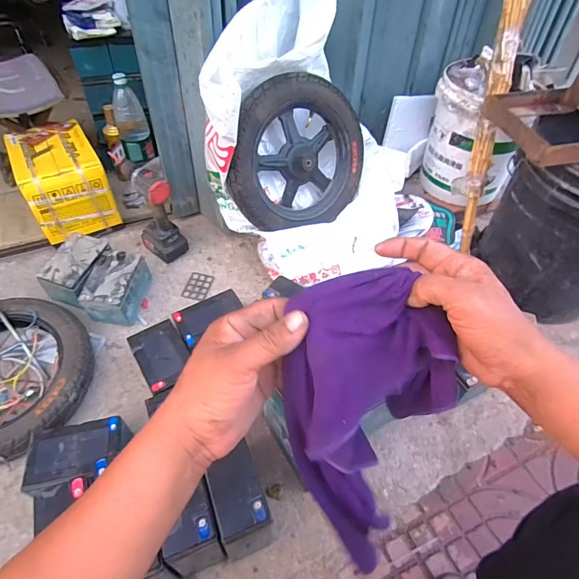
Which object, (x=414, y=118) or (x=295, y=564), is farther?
(x=414, y=118)

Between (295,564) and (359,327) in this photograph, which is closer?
(359,327)

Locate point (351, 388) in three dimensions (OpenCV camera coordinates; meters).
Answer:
(0.052, 0.083, 0.329)

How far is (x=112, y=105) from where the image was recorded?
1.122 meters

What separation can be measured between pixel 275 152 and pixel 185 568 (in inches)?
33.25

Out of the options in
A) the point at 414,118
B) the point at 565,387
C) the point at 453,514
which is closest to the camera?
the point at 565,387

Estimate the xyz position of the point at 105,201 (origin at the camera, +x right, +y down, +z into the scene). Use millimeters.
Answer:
(-491, -233, 1042)

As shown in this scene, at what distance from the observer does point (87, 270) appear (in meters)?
0.911

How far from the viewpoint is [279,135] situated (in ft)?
3.061

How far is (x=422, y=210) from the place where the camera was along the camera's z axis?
3.919 ft

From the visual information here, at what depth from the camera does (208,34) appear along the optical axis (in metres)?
0.769

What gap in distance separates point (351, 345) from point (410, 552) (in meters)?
0.608

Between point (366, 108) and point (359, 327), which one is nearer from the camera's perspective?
point (359, 327)

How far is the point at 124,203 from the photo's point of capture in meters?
1.197

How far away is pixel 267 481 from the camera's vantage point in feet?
2.424

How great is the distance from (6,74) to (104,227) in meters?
0.540

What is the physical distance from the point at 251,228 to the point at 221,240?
21.1cm

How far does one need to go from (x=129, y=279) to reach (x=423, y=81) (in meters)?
1.056

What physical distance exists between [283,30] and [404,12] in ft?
1.259

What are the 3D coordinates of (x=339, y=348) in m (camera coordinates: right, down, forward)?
(0.040, 0.047, 0.311)

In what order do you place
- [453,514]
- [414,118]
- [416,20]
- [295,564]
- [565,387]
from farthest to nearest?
[414,118], [416,20], [453,514], [295,564], [565,387]

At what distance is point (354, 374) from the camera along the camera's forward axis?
1.070 ft

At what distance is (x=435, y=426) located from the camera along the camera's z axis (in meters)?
0.816
